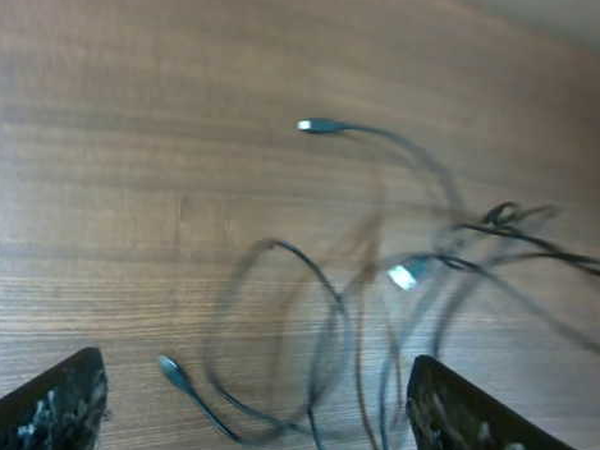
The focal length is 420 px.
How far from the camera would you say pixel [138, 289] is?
10.8 inches
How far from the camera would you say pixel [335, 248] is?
14.0 inches
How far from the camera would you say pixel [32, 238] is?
9.8 inches
